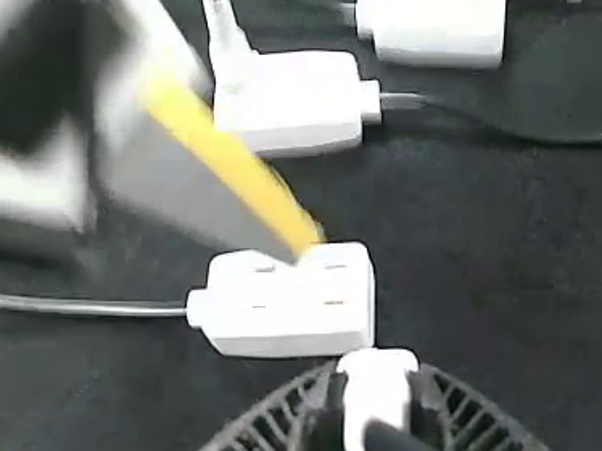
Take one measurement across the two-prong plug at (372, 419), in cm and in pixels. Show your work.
Physical span ~ 1.1 cm
Endpoints: (343, 419), (409, 419)
Span in the image = 409 - 343 = 66 px
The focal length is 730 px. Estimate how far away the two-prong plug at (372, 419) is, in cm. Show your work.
Depth = focal length * physical span / span in the image = 730 * 1.1 / 66 = 12.2 cm
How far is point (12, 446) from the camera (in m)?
0.21
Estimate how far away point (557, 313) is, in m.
0.22
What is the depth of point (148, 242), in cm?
24.0
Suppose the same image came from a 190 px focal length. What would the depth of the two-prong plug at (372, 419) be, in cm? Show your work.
Depth = focal length * physical span / span in the image = 190 * 1.1 / 66 = 3.2 cm
